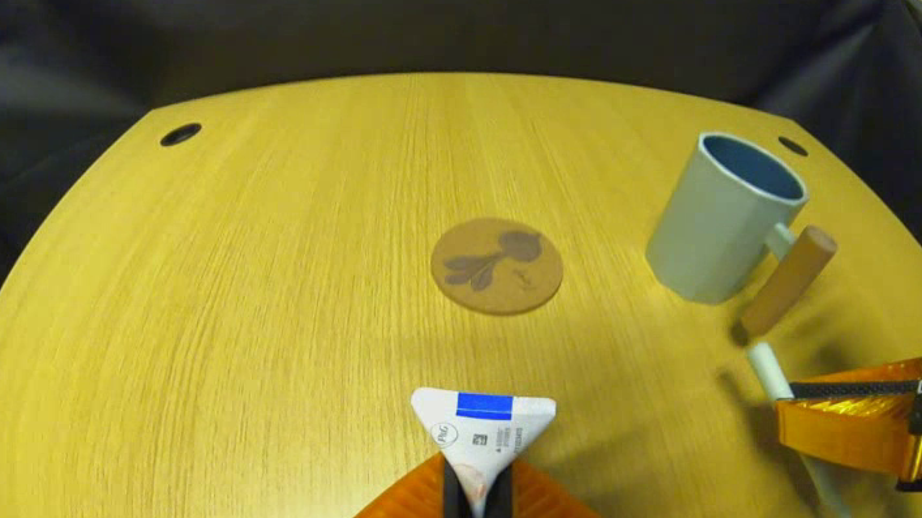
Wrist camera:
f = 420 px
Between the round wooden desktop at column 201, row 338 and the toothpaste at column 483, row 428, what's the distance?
197 mm
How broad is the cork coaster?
87 mm
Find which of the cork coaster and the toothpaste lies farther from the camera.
the cork coaster
